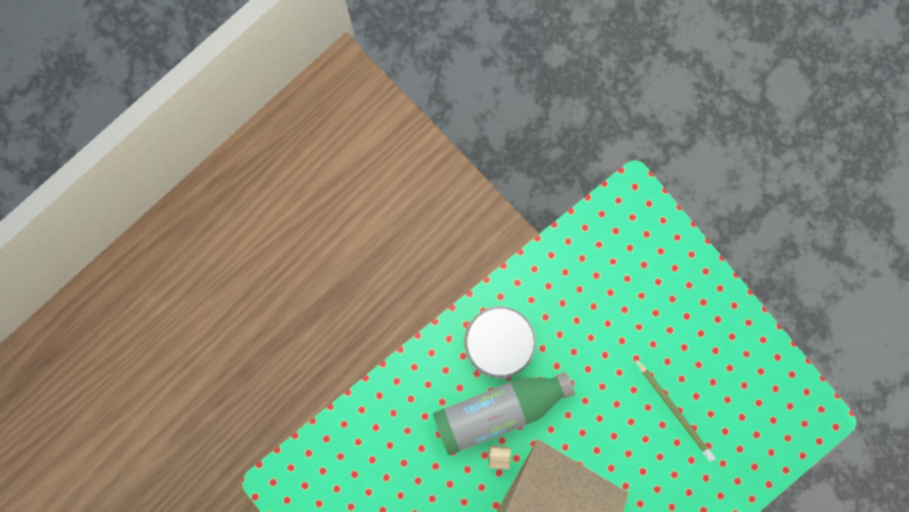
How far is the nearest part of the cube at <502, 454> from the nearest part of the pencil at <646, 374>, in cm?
18 cm.
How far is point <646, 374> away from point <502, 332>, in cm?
19 cm.
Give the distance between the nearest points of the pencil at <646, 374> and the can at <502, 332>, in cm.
13 cm.
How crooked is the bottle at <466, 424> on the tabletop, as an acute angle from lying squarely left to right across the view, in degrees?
21°.
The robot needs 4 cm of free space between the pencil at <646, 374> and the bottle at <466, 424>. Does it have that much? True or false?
True.
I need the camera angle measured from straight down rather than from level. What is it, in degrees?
6°.
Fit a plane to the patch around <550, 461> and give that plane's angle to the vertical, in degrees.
53°.
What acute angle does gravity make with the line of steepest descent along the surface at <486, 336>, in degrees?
90°.
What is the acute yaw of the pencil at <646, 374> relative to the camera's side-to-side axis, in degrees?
53°.
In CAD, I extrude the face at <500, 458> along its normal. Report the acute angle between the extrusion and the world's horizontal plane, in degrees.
90°.
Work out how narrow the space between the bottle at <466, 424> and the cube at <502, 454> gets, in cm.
1 cm.
